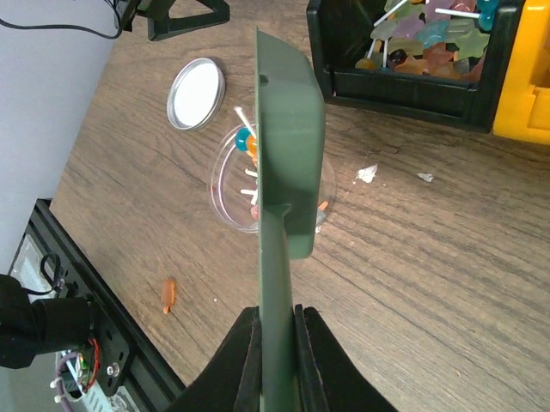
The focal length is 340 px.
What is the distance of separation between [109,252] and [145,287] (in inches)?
3.74

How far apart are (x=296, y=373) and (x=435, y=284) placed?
17.5cm

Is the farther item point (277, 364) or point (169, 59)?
point (169, 59)

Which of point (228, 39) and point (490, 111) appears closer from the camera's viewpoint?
point (490, 111)

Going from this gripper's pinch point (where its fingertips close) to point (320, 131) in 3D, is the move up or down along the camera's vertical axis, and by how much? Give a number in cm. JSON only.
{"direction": "up", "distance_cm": 5.9}

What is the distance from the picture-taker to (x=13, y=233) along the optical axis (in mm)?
614

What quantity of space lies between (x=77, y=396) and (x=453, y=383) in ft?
1.450

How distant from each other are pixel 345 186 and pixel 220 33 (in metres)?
0.253

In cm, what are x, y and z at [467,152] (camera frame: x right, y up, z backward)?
(12.9, 3.6, -22.0)

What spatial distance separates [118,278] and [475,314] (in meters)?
0.389

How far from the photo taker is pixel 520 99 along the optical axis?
16.7 centimetres

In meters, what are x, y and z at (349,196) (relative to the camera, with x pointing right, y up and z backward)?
(0.060, 0.008, -0.263)

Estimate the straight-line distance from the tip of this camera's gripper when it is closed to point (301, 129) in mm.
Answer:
62

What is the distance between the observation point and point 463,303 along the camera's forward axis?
207 mm

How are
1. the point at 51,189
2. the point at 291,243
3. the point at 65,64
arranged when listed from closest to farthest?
the point at 291,243, the point at 65,64, the point at 51,189

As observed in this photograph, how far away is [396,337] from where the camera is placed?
225 millimetres

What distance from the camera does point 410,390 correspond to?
0.707 feet

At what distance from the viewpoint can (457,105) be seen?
191mm

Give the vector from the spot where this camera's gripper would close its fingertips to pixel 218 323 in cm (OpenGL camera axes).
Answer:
(-5.3, -7.7, -22.1)

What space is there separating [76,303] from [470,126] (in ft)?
1.467

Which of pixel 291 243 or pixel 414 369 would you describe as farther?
pixel 414 369

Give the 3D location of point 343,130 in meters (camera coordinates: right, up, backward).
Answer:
(0.058, 0.062, -0.275)

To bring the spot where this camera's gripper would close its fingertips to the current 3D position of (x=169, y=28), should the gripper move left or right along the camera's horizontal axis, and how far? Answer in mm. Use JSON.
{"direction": "left", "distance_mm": 92}

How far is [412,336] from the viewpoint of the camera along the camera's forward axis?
0.220m

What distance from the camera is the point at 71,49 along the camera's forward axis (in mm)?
550

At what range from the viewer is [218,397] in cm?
5.2

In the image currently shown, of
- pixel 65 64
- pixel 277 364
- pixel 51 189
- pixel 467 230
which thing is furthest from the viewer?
pixel 51 189
